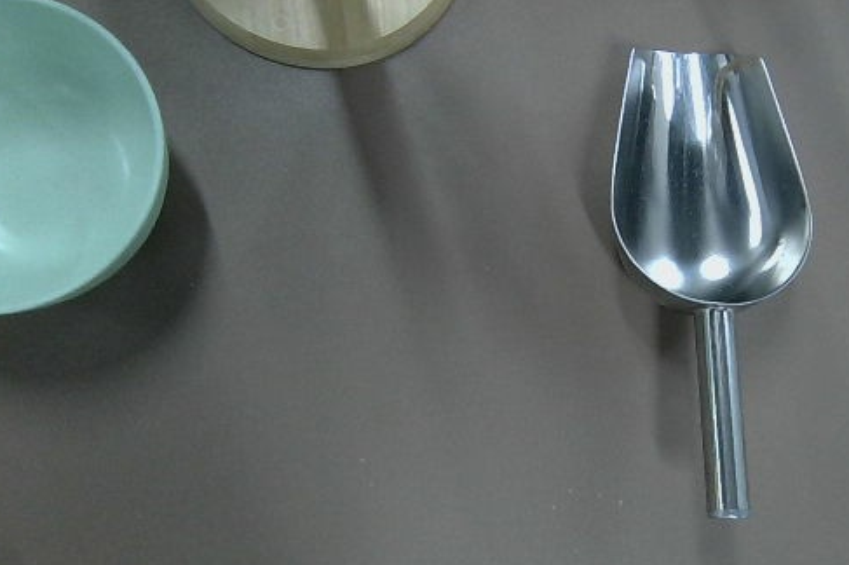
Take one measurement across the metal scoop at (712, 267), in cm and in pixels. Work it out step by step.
Physical span ≈ 23.0 cm
Edges: (712, 54), (712, 515)
Span in pixels = 515 − 54 = 461 px
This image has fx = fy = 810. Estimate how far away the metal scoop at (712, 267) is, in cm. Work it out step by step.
Depth = focal length × physical span ÷ span in pixels = 810 × 23.0 ÷ 461 = 40.4 cm
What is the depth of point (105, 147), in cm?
36.8
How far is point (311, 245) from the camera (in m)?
0.390
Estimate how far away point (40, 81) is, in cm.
35.9
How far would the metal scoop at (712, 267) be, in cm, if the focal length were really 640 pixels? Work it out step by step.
Depth = focal length × physical span ÷ span in pixels = 640 × 23.0 ÷ 461 = 31.9 cm
